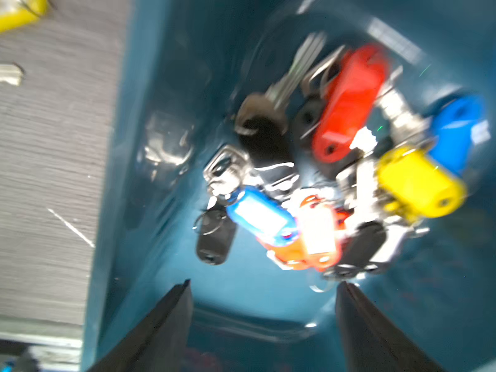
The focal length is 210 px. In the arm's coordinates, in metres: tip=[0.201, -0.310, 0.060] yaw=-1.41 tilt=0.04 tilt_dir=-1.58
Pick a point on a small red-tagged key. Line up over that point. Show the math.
Small red-tagged key: pixel (352, 90)
Going straight down, the gripper lands at: (256, 230)
Error right in the image ≈ 0.040 m
Error up in the image ≈ 0.080 m
Image right, in the arm's axes = (cos(yaw), sin(yaw)) = (cos(-1.41), sin(-1.41)) = (0.160, -0.987)
Image up, in the arm's axes = (-sin(yaw), cos(yaw)) = (0.987, 0.160)
Move = error right × image right + error up × image up = 0.040 × (0.160, -0.987) + 0.080 × (0.987, 0.160) = (0.085, -0.027) m
Target = tip + move = (0.201, -0.310) + (0.085, -0.027) = (0.286, -0.337) m
Distance to move = √(0.085² + (-0.027)²) = 0.089 m
Lined up to begin with (within 0.02 m)? 0.089 ≥ 0.02, so no
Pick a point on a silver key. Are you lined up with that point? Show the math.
Silver key: pixel (265, 105)
Going straight down, the gripper lands at: (256, 230)
Error right in the image ≈ 0.005 m
Error up in the image ≈ 0.073 m
Image right, in the arm's axes = (cos(yaw), sin(yaw)) = (cos(-1.41), sin(-1.41)) = (0.160, -0.987)
Image up, in the arm's axes = (-sin(yaw), cos(yaw)) = (0.987, 0.160)
Move = error right × image right + error up × image up = 0.005 × (0.160, -0.987) + 0.073 × (0.987, 0.160) = (0.073, 0.007) m
Target = tip + move = (0.201, -0.310) + (0.073, 0.007) = (0.274, -0.303) m
Distance to move = √(0.073² + 0.007²) = 0.073 m
Lined up (within 0.02 m)? 0.073 ≥ 0.02, so no
